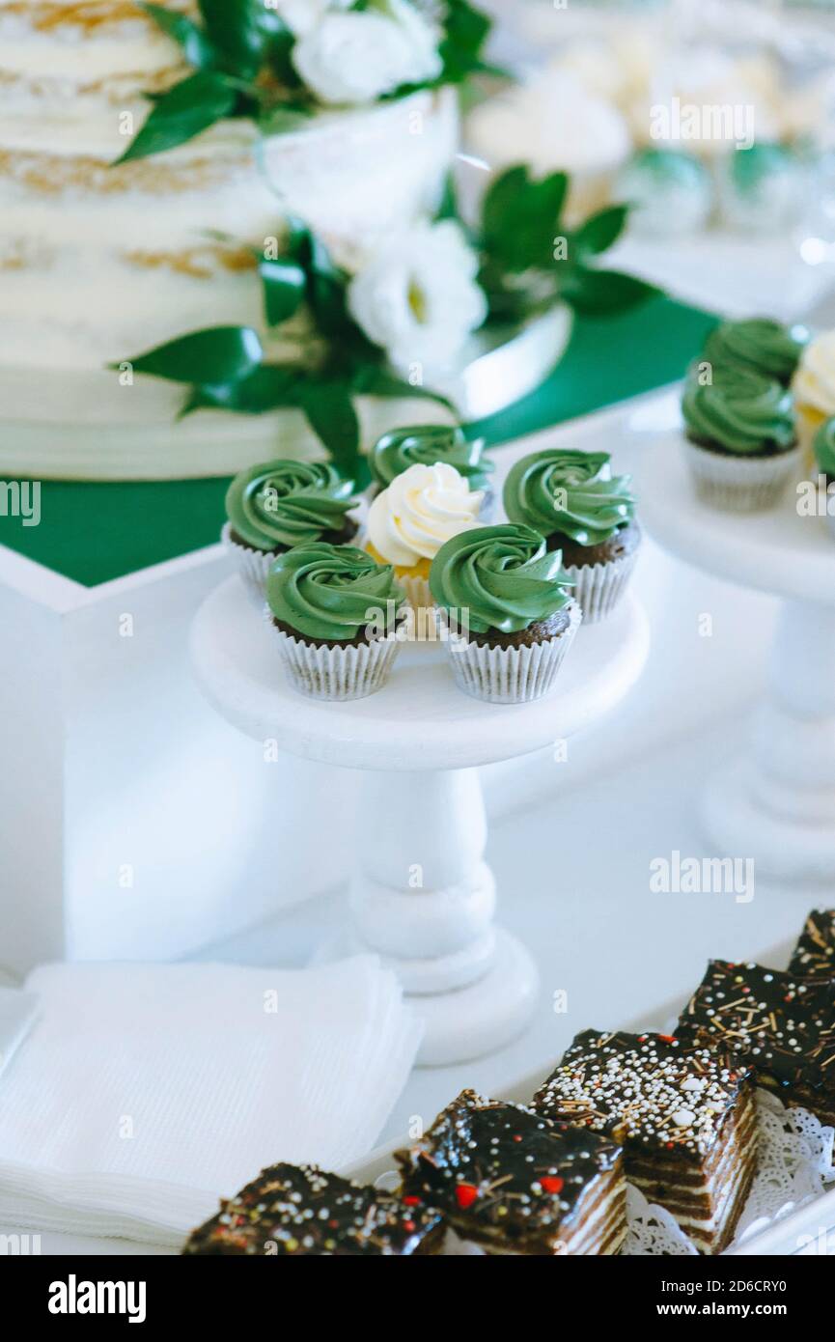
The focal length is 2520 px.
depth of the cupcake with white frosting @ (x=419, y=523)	1.13 m.
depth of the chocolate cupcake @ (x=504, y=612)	1.07 m.
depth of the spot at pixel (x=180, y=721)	1.24 m.
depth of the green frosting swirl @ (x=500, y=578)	1.08 m.
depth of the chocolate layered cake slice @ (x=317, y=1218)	0.99 m.
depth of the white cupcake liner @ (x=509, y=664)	1.08 m.
